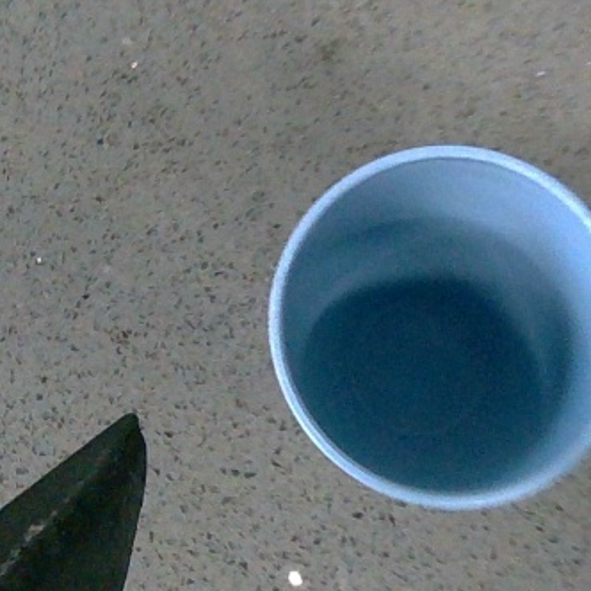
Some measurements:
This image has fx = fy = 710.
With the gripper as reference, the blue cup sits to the right.
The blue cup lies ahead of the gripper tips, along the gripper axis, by 5.4 inches.
